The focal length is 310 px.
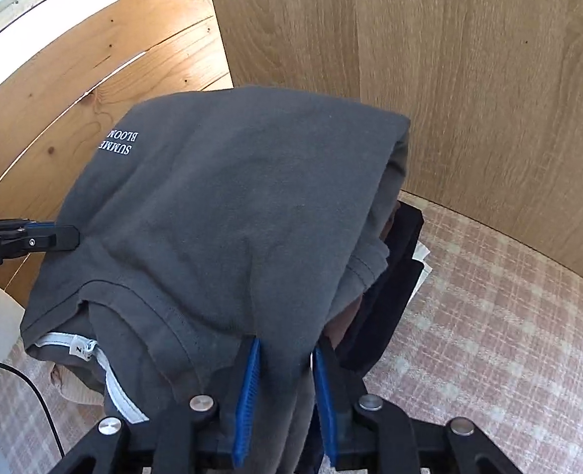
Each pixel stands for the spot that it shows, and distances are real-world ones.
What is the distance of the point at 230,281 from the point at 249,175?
0.05m

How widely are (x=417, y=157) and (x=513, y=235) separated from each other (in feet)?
0.41

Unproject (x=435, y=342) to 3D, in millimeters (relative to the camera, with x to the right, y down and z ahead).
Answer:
(113, 80, 210)

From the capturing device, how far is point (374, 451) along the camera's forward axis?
2.30 inches

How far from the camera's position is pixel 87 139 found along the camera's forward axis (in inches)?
10.66

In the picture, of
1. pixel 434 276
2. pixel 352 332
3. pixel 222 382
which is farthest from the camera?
pixel 434 276

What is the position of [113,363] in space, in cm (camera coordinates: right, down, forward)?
(-8.0, 5.5, 11.2)

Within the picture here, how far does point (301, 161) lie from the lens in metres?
0.13

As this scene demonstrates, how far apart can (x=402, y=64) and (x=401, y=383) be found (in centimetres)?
25.1

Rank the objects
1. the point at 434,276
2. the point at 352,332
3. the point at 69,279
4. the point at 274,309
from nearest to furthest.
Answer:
the point at 274,309 → the point at 69,279 → the point at 352,332 → the point at 434,276

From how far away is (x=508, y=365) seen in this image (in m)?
0.18

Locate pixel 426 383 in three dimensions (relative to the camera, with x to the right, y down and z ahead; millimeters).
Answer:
(102, 106, 193)

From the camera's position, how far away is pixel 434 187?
0.921 feet

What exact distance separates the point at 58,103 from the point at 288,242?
306mm

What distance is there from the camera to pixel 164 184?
0.15 meters

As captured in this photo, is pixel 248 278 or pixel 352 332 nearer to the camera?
pixel 248 278

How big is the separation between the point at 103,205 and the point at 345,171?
144 mm

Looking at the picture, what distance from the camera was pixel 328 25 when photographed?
0.731 ft

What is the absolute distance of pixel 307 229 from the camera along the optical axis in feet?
0.39

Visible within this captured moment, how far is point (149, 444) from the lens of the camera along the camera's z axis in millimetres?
59

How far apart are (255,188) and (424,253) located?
18.6cm

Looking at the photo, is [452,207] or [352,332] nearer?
[352,332]

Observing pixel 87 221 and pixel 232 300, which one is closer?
pixel 232 300
